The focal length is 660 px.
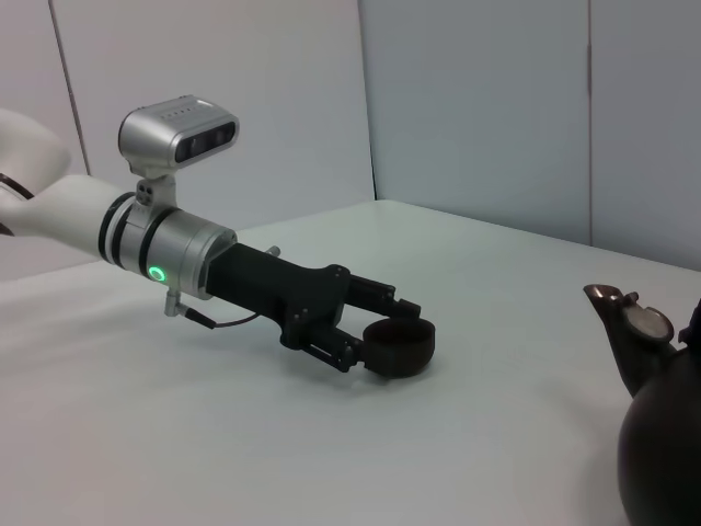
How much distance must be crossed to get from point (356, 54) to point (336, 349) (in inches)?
24.68

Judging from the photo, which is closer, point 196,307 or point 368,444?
point 368,444

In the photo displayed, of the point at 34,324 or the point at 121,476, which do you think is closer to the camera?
the point at 121,476

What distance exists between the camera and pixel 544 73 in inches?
27.88

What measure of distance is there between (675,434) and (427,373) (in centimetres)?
22.9

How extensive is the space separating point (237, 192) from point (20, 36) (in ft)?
1.023

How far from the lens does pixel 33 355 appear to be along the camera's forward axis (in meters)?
0.564

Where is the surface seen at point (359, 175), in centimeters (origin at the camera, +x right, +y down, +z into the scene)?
(0.3, -13.6, 101.1)

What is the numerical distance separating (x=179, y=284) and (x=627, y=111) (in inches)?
17.50

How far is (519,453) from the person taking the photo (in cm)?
36.4

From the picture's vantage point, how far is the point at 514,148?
2.537 ft

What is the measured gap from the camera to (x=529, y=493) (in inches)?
13.04

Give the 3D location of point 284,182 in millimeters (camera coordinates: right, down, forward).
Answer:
(-106, -118, 950)

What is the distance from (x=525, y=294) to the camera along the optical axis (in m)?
0.591

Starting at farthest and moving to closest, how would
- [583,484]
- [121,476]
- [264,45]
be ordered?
[264,45]
[121,476]
[583,484]

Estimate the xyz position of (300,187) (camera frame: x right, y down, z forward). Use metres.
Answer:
(-0.083, -0.112, 0.966)

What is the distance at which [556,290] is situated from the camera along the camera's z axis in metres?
0.593

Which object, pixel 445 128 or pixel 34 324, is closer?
pixel 34 324

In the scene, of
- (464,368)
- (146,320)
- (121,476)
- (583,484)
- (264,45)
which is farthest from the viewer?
(264,45)

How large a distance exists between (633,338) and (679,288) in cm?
30.0

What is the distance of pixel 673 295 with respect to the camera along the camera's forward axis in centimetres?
55.6

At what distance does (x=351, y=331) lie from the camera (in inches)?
21.53

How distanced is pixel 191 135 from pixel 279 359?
179 millimetres
